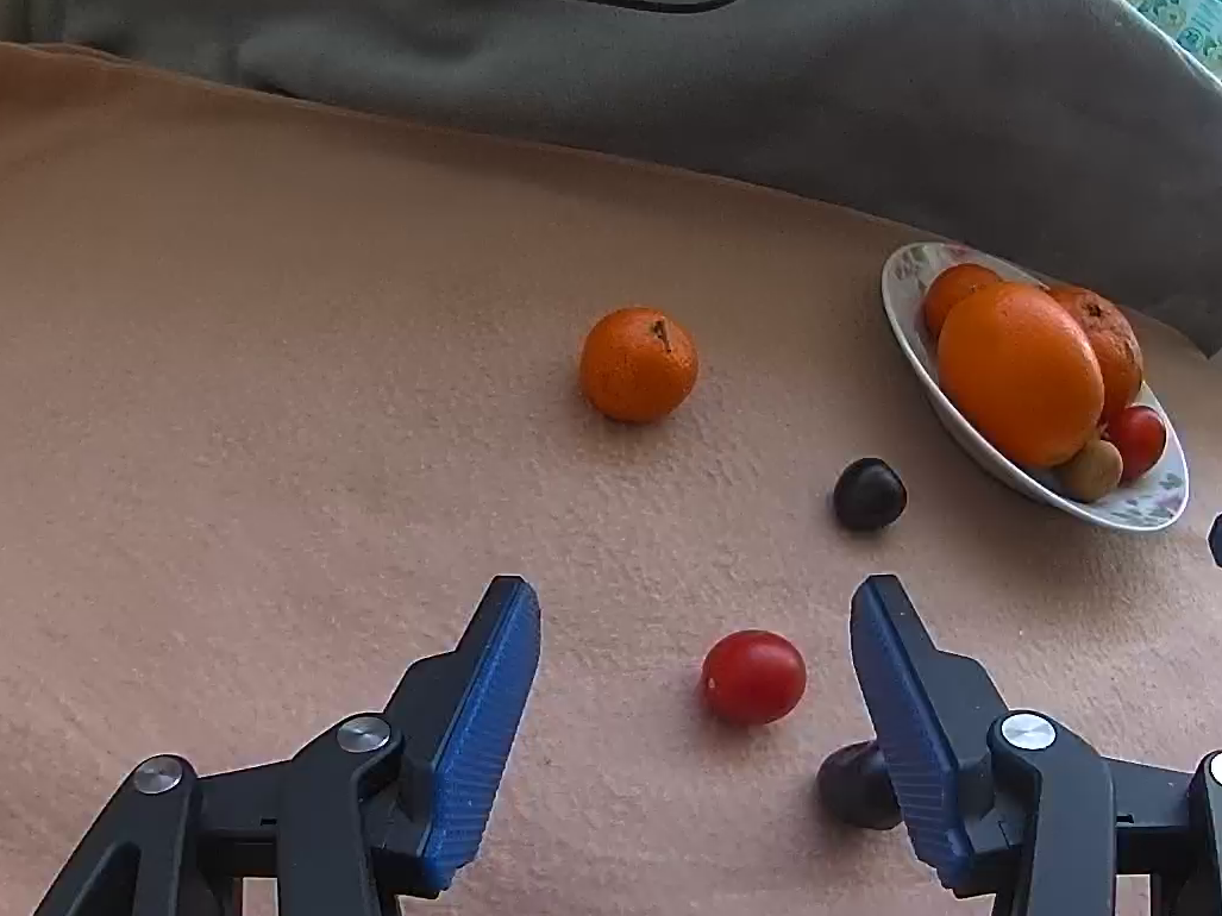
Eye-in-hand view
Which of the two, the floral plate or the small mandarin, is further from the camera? The floral plate.
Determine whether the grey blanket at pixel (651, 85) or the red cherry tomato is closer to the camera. The red cherry tomato.
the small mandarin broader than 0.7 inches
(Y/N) Y.
